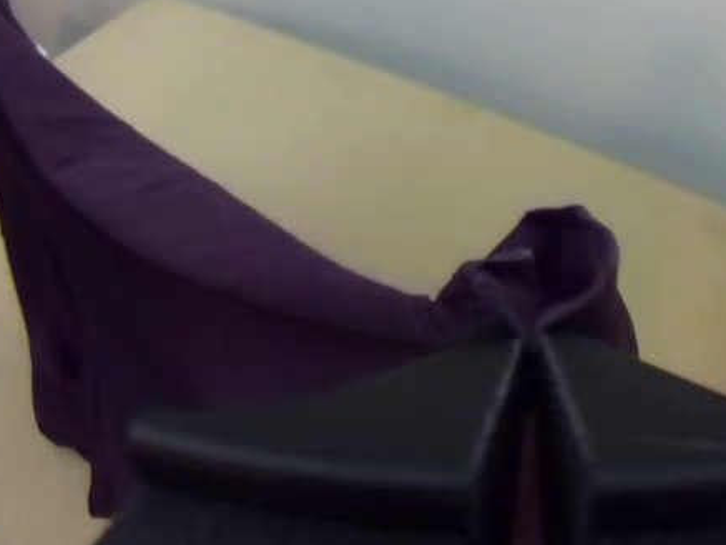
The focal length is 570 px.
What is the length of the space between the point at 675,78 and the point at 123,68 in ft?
2.267

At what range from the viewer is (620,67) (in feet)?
1.687

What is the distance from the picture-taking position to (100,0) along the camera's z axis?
983 mm

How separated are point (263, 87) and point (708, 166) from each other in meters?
0.523

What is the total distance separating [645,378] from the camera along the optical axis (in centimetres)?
6.3

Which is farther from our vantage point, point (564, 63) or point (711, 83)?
point (564, 63)

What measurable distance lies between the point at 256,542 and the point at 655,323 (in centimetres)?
45.7

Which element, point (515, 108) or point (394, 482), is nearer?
point (394, 482)

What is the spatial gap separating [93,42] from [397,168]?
55.9 centimetres

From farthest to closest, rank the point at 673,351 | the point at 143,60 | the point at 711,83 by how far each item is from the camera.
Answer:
the point at 143,60, the point at 711,83, the point at 673,351

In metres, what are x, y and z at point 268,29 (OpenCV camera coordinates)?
(-0.152, -0.337, 0.766)

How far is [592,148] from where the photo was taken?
60.3 cm

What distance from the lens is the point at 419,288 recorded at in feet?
1.541

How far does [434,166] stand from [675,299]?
0.861 ft

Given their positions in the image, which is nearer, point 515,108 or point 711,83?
point 711,83

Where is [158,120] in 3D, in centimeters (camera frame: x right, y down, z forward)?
(-24.9, -16.4, 62.9)

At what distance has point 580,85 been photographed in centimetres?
55.7

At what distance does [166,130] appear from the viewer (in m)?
0.617

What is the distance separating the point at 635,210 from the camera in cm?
50.0

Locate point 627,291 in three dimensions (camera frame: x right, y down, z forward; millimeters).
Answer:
(221, 20, 448)

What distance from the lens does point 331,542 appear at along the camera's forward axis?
43 mm

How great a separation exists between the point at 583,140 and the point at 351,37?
1.063 feet

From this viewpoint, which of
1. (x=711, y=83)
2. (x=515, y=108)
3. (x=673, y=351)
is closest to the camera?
(x=673, y=351)
